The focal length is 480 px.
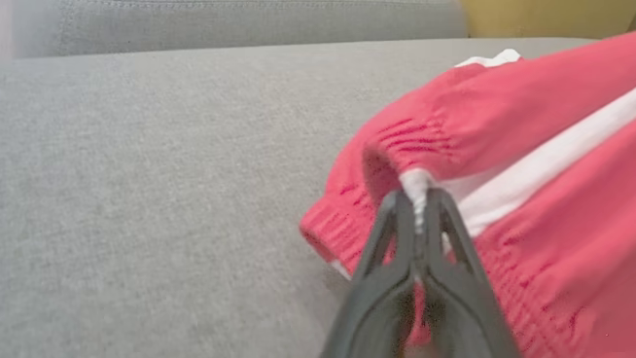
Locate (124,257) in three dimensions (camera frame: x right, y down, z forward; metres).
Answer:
(-0.072, 0.030, 0.199)

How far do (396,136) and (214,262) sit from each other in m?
0.11

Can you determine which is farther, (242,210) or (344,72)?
(344,72)

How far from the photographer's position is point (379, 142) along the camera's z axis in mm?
118

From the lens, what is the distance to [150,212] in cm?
21.7

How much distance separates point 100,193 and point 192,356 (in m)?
0.09

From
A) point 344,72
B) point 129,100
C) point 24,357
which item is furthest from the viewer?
point 344,72

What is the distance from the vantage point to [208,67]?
342mm

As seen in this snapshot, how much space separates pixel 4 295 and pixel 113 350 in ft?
0.15

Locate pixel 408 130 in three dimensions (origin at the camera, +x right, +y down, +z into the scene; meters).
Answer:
(0.023, -0.012, 0.118)

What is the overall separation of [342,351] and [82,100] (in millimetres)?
263

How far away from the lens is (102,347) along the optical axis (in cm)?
17.2

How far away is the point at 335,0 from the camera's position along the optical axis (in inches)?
23.19

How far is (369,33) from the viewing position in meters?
0.61

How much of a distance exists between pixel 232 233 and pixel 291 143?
71mm

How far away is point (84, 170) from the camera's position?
0.23 m

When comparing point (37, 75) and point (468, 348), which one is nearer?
point (468, 348)

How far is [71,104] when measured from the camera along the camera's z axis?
28.1 centimetres

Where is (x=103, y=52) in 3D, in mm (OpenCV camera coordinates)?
(-208, -126, 509)

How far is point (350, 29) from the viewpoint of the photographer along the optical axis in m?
0.60

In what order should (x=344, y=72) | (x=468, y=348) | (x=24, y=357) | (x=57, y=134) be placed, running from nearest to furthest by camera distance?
(x=468, y=348) → (x=24, y=357) → (x=57, y=134) → (x=344, y=72)

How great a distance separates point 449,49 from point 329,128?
0.21 meters

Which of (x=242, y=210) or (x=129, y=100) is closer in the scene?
(x=242, y=210)
